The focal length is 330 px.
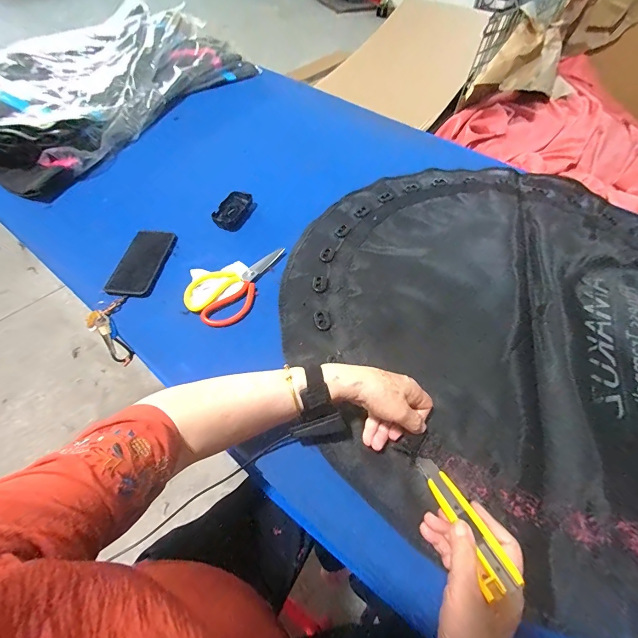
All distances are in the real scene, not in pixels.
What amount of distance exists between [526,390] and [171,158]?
1.06 meters

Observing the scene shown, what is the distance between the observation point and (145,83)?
39.64 inches

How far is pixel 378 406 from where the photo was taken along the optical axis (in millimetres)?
406

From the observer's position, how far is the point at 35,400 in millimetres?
1226

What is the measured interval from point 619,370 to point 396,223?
47.5cm

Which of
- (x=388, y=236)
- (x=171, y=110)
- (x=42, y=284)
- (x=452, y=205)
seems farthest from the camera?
(x=42, y=284)

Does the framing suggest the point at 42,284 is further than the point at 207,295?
Yes

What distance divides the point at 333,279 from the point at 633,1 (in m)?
2.13

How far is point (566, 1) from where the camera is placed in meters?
1.59

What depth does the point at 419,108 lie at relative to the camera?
209.5 centimetres

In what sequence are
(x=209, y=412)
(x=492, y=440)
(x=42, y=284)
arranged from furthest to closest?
(x=42, y=284) > (x=492, y=440) > (x=209, y=412)

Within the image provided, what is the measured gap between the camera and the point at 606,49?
5.397ft

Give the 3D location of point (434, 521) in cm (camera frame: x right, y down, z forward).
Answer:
(13.0, 22.9, 37.9)

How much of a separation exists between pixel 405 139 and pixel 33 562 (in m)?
1.34

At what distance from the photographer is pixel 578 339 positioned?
0.57 m

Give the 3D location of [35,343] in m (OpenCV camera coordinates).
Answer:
(-1.152, 0.100, 1.357)

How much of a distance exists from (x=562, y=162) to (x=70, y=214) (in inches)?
67.62

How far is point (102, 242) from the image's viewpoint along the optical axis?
0.88m

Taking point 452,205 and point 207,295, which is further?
point 452,205

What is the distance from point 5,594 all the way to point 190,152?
1082mm

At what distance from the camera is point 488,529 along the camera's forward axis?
354 mm

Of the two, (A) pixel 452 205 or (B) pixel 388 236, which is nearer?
(B) pixel 388 236

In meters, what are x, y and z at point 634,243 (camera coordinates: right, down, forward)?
(0.693, -0.166, 0.735)
